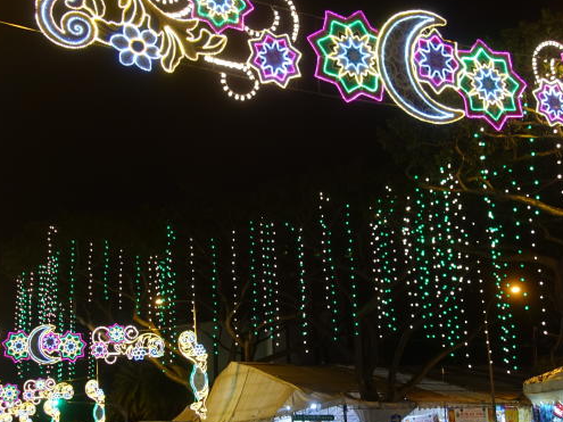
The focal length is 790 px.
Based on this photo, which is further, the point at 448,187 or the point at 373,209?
the point at 373,209

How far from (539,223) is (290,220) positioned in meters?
12.6

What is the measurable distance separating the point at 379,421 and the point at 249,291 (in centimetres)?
986

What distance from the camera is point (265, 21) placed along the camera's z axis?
41.7 feet

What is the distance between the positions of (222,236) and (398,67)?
29.3 meters

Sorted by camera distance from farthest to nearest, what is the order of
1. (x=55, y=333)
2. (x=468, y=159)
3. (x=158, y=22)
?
(x=55, y=333) > (x=468, y=159) > (x=158, y=22)

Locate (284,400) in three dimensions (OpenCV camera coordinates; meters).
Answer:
(0.15, 8.30, 34.38)

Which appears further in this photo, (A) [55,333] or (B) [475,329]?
(B) [475,329]

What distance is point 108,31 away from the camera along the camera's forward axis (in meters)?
11.4

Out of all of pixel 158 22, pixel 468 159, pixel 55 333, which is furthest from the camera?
pixel 55 333

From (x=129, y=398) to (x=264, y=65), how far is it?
45.0 metres

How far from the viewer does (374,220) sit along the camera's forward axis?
3662cm

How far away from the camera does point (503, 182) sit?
2788 centimetres

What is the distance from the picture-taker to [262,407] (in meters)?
35.4

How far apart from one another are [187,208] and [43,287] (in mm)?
11137

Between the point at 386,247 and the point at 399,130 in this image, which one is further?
the point at 386,247

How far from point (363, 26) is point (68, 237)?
3502cm

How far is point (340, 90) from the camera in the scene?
1279 cm

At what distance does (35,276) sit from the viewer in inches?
1867

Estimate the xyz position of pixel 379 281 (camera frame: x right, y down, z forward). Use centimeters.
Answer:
(453, 327, 3653)

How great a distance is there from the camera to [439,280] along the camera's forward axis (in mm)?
36484

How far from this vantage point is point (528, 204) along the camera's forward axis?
2421 centimetres

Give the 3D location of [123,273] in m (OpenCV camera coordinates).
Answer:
(-8.95, 3.54, 44.56)
